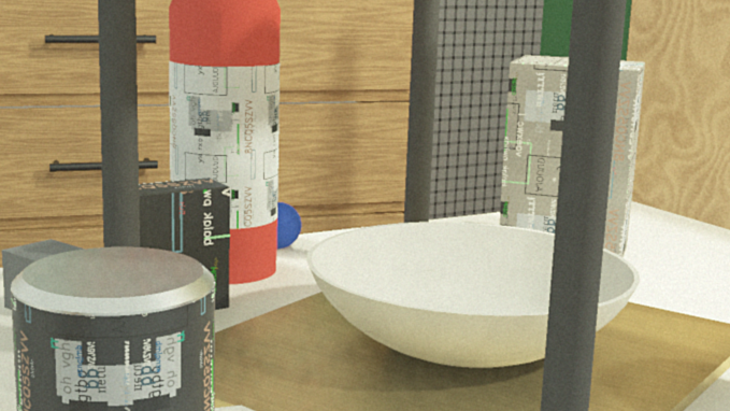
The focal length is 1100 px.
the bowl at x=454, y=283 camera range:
0.704 m
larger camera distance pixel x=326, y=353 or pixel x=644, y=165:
pixel x=644, y=165
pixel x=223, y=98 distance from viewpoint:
0.726 m
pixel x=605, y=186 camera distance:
0.409 m
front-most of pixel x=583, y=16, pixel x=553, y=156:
pixel x=583, y=16
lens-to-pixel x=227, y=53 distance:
0.720 m
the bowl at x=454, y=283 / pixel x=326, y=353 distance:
0.124 m
